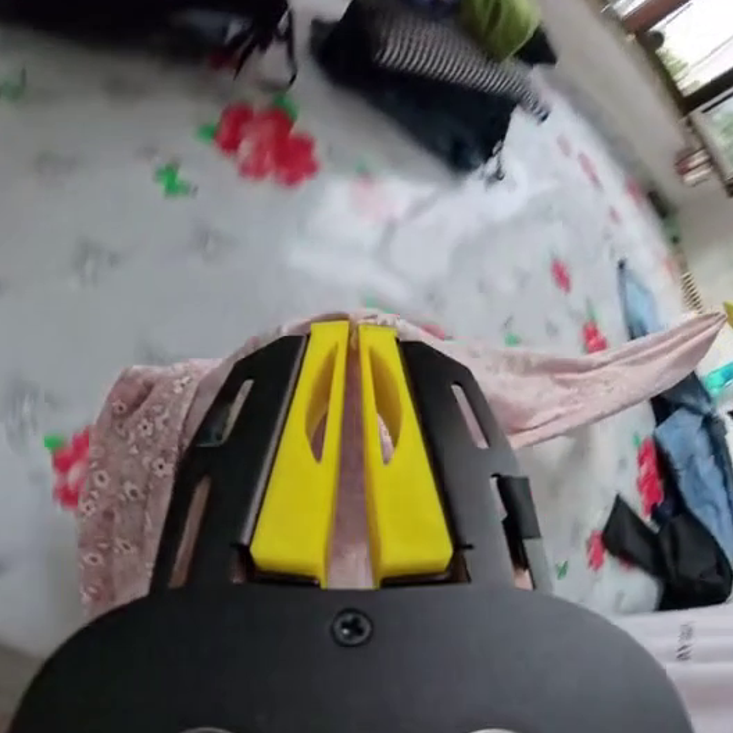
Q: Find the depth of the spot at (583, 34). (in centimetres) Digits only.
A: 109.2
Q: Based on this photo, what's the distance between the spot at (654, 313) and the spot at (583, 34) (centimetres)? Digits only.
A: 120.0
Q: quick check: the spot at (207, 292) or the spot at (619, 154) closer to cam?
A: spot at (207, 292)
